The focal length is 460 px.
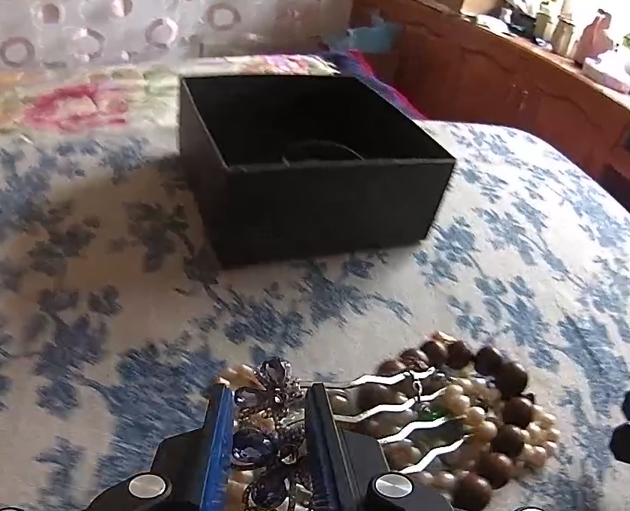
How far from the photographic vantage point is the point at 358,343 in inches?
8.08

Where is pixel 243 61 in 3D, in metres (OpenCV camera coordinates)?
(-0.208, -0.599, 1.329)

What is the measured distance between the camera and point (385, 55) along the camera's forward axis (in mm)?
1835

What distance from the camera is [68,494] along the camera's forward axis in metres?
0.127

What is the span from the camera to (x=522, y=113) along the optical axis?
1.409 m

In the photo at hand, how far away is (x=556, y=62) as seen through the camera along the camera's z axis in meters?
1.266

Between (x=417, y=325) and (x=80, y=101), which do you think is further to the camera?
(x=80, y=101)

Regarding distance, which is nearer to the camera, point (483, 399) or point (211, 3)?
point (483, 399)

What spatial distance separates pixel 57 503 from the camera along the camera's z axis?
123 mm

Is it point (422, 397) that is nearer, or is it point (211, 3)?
point (422, 397)

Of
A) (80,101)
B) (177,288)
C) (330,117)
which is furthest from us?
(80,101)

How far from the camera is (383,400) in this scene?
15.9 centimetres

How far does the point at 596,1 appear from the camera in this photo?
150.7 centimetres

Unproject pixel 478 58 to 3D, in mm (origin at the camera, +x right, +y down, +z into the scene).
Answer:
(610, -721, 1520)

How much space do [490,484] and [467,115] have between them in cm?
168.9

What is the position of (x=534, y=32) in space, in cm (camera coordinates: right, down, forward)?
(90.4, -90.4, 156.8)

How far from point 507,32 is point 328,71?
74.4 cm

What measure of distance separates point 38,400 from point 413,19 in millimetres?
2002

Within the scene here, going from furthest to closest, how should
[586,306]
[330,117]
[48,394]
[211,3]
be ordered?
1. [211,3]
2. [330,117]
3. [586,306]
4. [48,394]

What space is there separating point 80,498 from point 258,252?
0.140 meters

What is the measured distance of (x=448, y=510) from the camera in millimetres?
71

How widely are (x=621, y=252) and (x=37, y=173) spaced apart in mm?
444

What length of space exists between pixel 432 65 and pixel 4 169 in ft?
5.825
